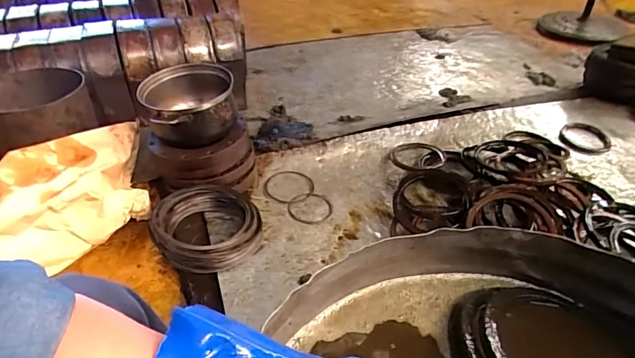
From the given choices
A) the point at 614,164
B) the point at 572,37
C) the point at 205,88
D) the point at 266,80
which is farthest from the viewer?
the point at 572,37

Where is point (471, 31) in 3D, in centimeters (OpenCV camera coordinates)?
(60.9, -58.3, 169.6)

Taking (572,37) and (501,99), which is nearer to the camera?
(501,99)

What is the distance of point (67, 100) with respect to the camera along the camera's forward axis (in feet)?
3.08

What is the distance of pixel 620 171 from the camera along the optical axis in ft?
3.70

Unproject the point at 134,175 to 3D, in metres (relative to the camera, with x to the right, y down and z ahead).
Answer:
(-0.457, -0.008, 1.070)

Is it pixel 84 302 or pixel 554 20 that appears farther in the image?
pixel 554 20

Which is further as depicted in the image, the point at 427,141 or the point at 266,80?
the point at 266,80

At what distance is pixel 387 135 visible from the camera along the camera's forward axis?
116.9 centimetres

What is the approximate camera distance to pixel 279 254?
90.3cm

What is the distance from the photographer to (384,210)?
1030mm

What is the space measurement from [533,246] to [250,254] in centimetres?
54.7

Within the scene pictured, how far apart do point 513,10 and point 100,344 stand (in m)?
2.03

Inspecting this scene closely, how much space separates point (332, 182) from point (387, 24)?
3.349 feet

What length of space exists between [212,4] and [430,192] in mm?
972

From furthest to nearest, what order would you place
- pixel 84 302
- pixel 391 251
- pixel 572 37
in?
pixel 572 37 → pixel 391 251 → pixel 84 302

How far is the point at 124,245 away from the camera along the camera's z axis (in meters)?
0.96

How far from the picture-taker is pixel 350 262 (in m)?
0.48

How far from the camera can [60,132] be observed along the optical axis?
94.1cm

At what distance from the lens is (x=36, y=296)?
0.28 metres

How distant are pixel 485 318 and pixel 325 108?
0.98 metres

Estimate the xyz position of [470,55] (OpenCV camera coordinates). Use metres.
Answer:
(0.547, -0.443, 1.535)

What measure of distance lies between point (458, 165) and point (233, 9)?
0.84 m
